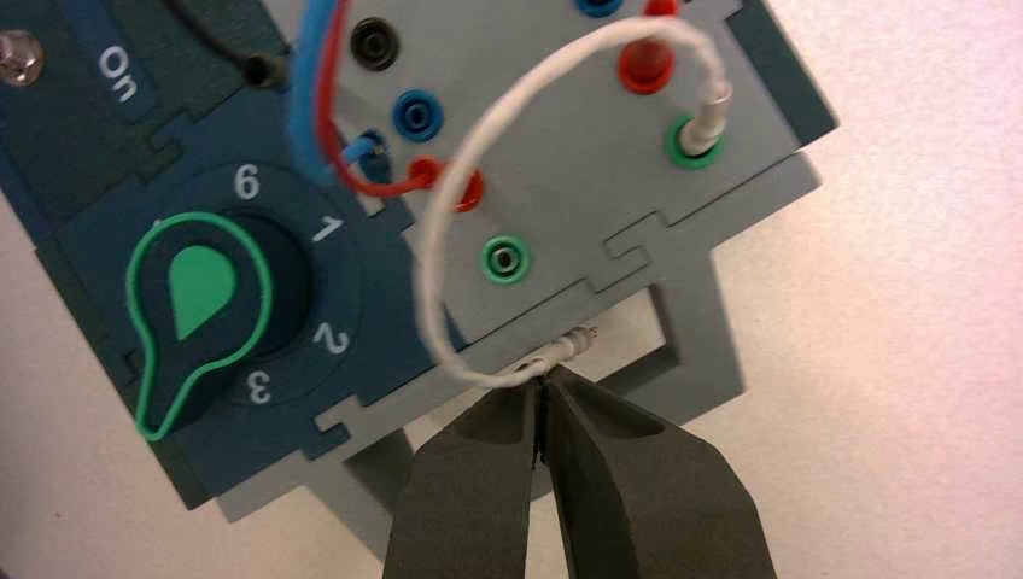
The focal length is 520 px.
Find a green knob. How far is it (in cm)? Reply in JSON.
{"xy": [198, 314], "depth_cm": 13.6}
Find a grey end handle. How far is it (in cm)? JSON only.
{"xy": [706, 350], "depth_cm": 13.7}
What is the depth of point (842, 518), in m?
0.212
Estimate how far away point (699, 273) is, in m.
0.135
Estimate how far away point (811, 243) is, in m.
0.204
